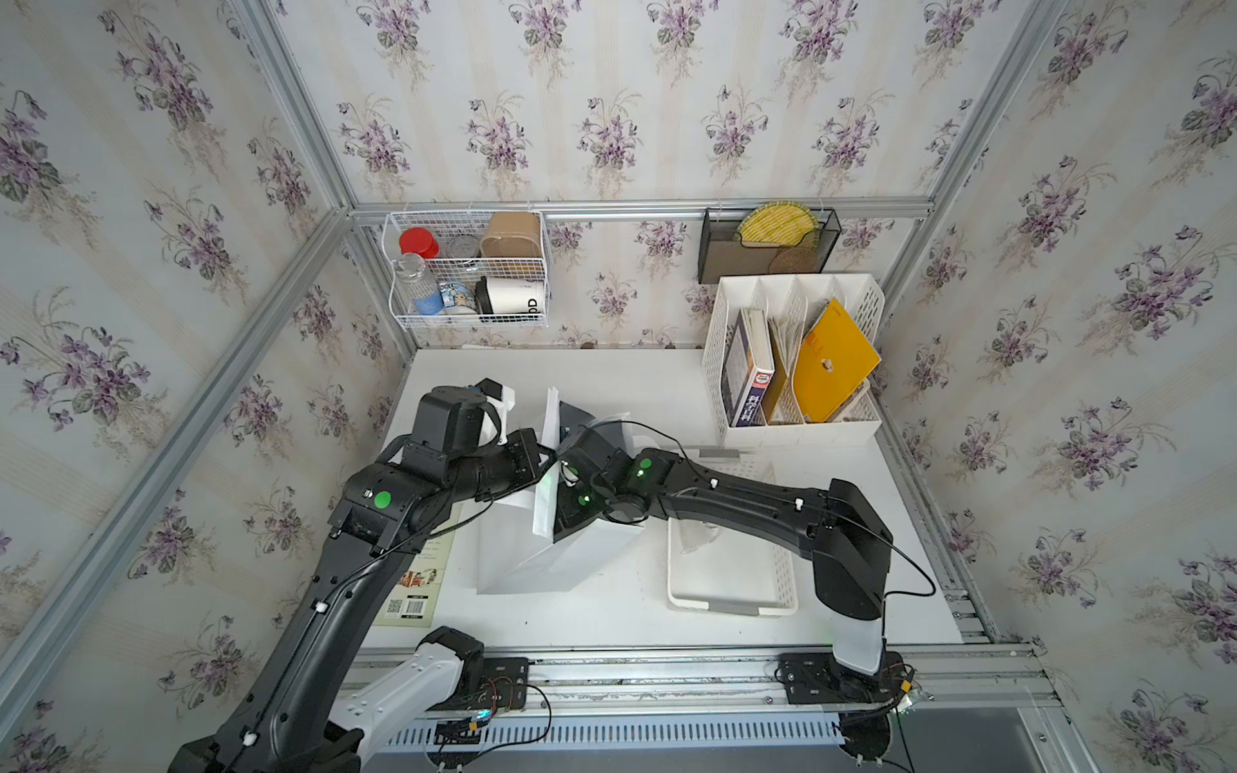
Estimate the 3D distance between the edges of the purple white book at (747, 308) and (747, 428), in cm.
24.2
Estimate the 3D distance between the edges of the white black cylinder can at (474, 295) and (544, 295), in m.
0.137
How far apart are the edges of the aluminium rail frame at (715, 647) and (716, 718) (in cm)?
9.8
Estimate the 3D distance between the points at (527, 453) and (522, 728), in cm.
46.7
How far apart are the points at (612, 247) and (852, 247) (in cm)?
54.2
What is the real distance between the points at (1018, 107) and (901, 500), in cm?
72.7
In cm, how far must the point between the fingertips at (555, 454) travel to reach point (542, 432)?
3.6
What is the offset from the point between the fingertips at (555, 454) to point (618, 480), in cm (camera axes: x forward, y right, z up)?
-4.2, 8.8, -2.8
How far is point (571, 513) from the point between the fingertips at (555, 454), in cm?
10.2
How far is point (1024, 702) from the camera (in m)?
0.734
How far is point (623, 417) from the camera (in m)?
0.852
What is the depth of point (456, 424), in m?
0.474
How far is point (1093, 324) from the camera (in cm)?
70.4
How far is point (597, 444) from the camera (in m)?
0.620
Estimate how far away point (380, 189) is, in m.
0.947
